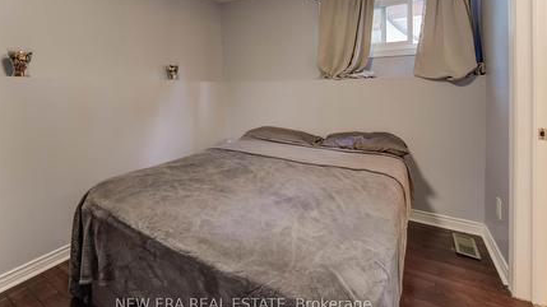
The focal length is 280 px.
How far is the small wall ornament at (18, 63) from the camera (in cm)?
183.4
